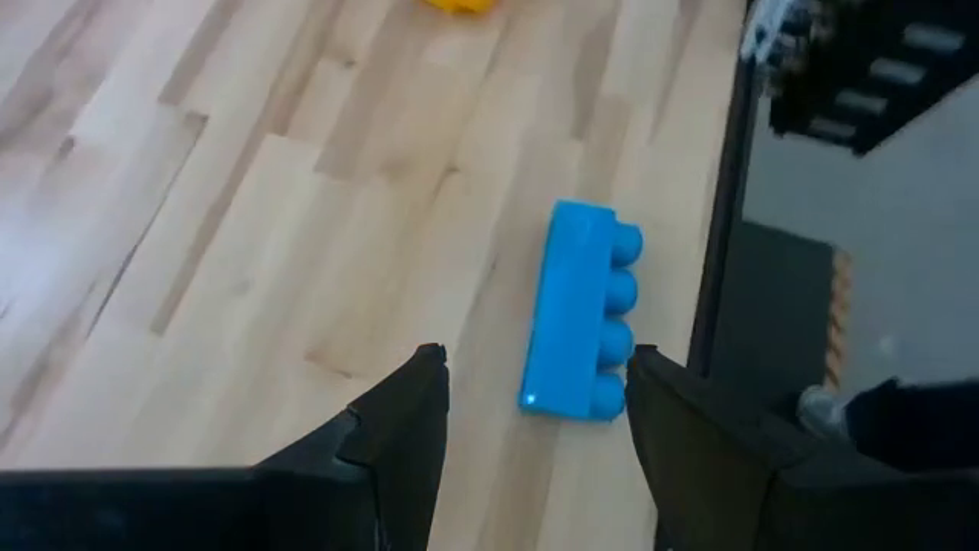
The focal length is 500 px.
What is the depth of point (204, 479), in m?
0.04
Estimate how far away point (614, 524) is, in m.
0.28
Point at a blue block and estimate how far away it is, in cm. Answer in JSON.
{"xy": [586, 290], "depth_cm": 29.3}
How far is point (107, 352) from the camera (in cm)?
30.1
